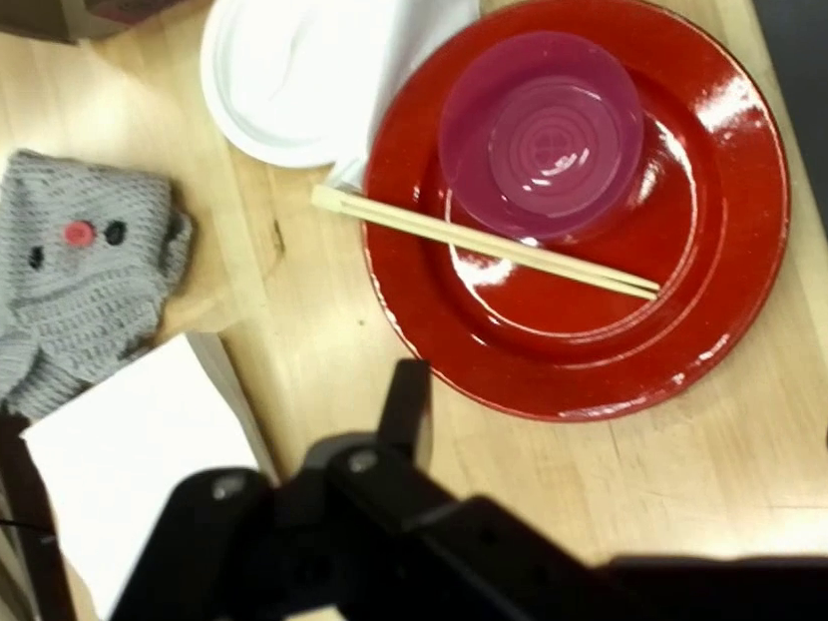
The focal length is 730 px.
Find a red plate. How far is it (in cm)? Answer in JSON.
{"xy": [562, 350], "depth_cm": 45.2}
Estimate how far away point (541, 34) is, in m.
0.434
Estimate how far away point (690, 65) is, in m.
0.422
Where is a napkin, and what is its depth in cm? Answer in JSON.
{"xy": [322, 31], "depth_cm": 48.7}
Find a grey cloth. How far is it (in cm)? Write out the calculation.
Position in the image: (65, 299)
Edge pixels: (49, 412), (95, 166)
Apparent span = √((95 - 49)² + (412 - 166)²) = 250 px
Physical span ≈ 18.6 cm
Distance from the camera = focal length · physical span / apparent span = 730 · 18.6 / 250 = 54.3 cm
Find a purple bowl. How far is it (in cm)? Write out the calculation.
Position in the image: (544, 116)
Edge pixels: (532, 237), (549, 32)
Apparent span = √((549 - 532)² + (237 - 32)²) = 206 px
Physical span ≈ 12.2 cm
Distance from the camera = focal length · physical span / apparent span = 730 · 12.2 / 206 = 43.2 cm
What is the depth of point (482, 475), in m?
0.482
